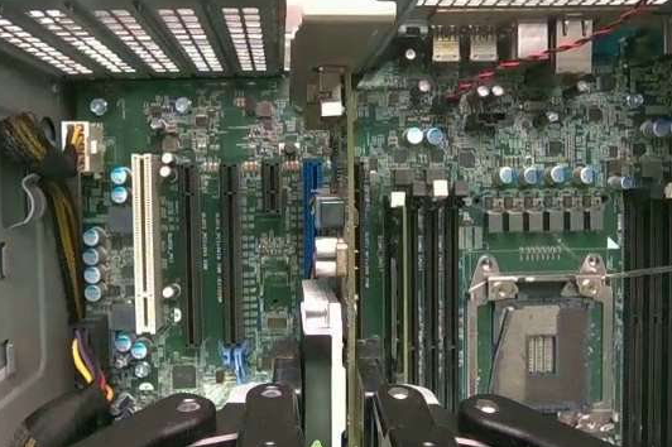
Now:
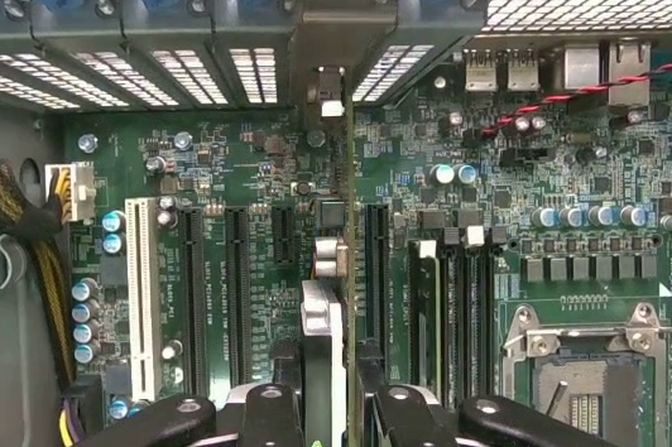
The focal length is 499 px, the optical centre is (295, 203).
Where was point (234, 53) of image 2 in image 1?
[226, 13]
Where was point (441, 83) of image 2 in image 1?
[411, 55]
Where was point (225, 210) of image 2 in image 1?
[220, 166]
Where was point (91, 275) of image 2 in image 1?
[100, 225]
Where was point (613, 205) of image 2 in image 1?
[566, 166]
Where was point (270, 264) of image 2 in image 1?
[260, 215]
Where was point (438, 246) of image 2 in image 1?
[407, 198]
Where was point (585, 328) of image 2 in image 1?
[540, 275]
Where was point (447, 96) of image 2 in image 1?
[418, 67]
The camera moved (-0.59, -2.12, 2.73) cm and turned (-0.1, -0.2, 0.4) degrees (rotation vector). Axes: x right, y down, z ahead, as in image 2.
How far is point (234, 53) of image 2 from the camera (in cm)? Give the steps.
Match in image 1: (226, 13)
Lens distortion: small
Corrected for the turn = (226, 13) rotated by (0.1, 0.2, -0.4) degrees = (226, 13)
Disparity in y = 13 - 53 = -40 px
Pixels from centre = 13 - 203 = -190 px
Depth = (focal length · move down - pixels from centre · move ahead) / disparity = (499 · (-2.12) - (-190) · 2.73) / (-40) = (-1057.88 - (-518.7)) / (-40) = -539.18 / (-40) = 13.5 cm
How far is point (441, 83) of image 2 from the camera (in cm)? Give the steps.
Match in image 1: (411, 55)
Lens distortion: small
Corrected for the turn = (411, 55) rotated by (0.1, 0.2, -0.4) degrees = (412, 53)
Disparity in y = 53 - 83 = -30 px
Pixels from centre = 53 - 203 = -150 px
Depth = (focal length · move down - pixels from centre · move ahead) / disparity = (499 · (-2.12) - (-150) · 2.73) / (-30) = (-1057.88 - (-409.5)) / (-30) = -648.38 / (-30) = 21.6 cm
